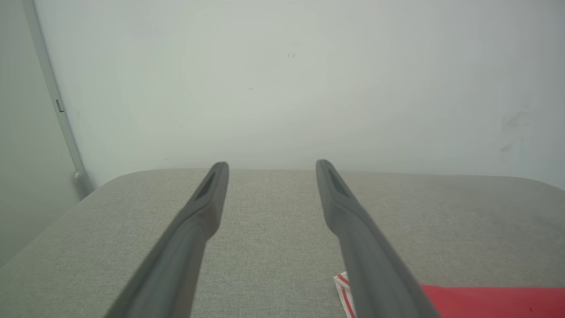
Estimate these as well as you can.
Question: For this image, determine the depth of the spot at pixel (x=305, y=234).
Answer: It's about 32.4 cm away.

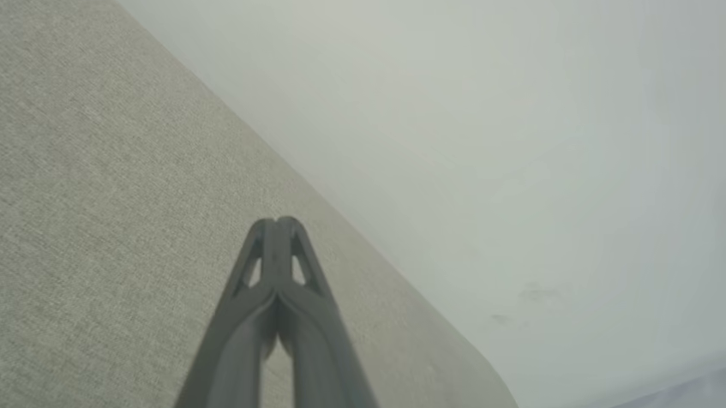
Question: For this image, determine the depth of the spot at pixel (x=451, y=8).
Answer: It's about 59.6 cm away.

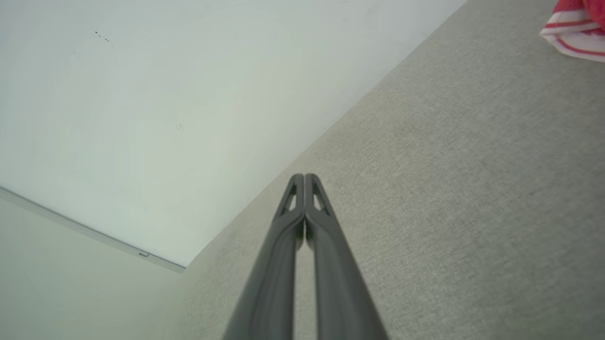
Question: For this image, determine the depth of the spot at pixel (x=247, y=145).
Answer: It's about 69.6 cm away.

